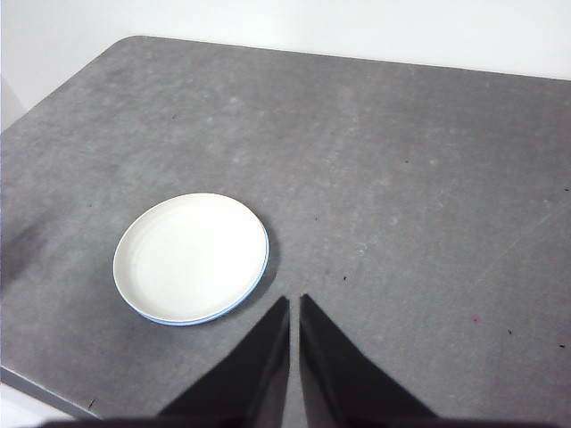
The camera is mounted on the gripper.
The white plate at pixel (191,258) is roughly twenty centimetres across.
